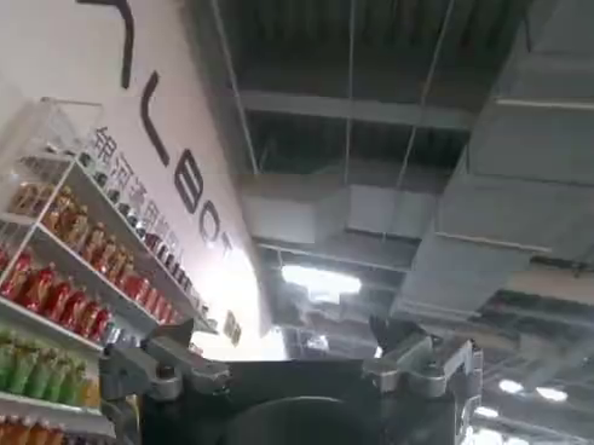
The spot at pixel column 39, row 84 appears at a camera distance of 1.86 m.
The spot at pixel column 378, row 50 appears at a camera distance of 4.01 m.
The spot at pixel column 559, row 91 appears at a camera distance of 2.40 m.
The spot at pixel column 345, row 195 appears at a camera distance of 5.11 m.
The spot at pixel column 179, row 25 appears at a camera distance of 3.16 m.
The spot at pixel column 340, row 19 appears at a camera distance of 3.85 m.
